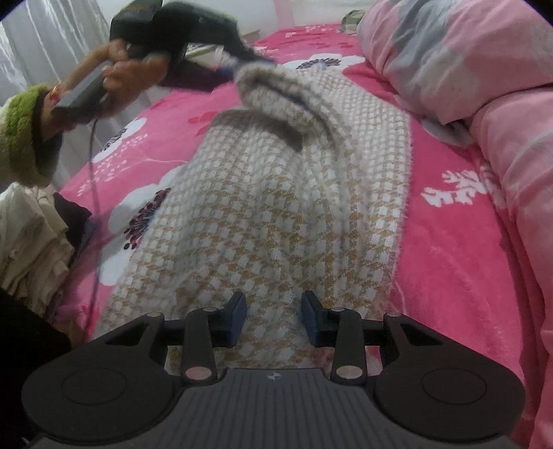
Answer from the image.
Q1. Depth estimate for the spot at pixel (119,238), please. Round it.
A1. About 12 in.

Q2. Along the viewing direction, how far away is the spot at pixel (415,39)? Round it.
A2. About 8 in.

Q3. Depth of the spot at pixel (72,302) from the viewer? Round it.
A3. About 10 in.

Q4. At what distance from the camera does the spot at pixel (427,44) appear? Round it.
A4. About 8 in.

Q5. Range to the spot at pixel (347,282)? Round it.
A5. About 6 in.

Q6. If I drew a straight line from the spot at pixel (347,282) to the spot at pixel (434,303), how long would it be? Round it.
A6. About 3 in.

Q7. Estimate the true distance between the spot at pixel (72,302) and the spot at pixel (119,238). Round it.
A7. About 5 in.

